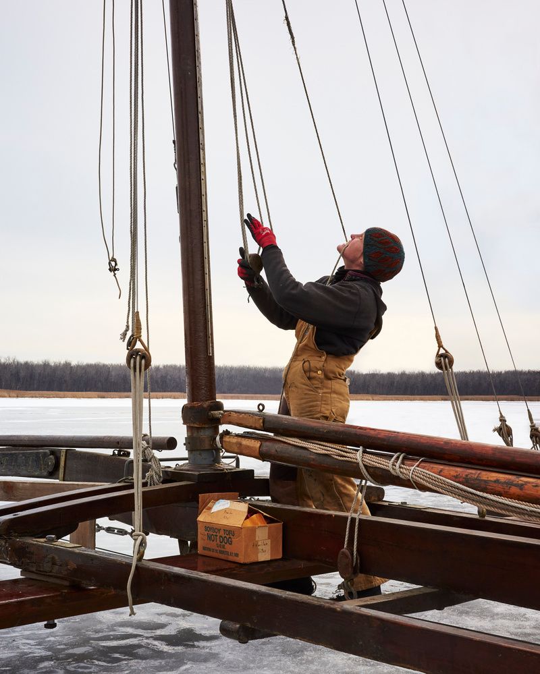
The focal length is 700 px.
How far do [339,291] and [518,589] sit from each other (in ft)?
4.52

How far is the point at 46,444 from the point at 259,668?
2.51m

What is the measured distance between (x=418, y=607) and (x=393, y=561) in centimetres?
16

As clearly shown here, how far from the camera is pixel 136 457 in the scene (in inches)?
92.6

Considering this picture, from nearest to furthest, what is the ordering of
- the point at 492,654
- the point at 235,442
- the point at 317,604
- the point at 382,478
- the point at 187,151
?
the point at 492,654
the point at 317,604
the point at 382,478
the point at 235,442
the point at 187,151

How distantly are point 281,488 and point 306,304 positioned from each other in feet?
2.73

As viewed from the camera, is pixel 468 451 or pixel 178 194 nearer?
pixel 468 451

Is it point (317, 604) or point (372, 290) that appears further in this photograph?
point (372, 290)

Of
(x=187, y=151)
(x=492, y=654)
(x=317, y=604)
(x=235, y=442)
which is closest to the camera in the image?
(x=492, y=654)

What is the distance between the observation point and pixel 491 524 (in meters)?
2.58

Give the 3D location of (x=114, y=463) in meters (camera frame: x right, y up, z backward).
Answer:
(-0.87, -0.71, -3.93)

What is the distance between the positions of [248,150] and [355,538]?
2227 millimetres

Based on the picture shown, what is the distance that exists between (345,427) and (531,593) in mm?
772

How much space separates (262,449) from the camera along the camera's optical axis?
2.70 m

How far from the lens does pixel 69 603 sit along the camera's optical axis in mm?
2352

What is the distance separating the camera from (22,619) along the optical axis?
2.22m

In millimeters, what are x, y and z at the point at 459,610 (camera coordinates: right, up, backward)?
(1010, -1461, -3730)

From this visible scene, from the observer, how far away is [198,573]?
2.20 metres

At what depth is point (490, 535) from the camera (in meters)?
2.08

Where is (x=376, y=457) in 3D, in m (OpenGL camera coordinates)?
(0.35, -0.40, -2.30)

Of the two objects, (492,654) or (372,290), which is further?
(372,290)

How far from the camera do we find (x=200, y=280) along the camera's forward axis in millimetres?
3309

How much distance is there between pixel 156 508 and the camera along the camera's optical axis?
3254 mm
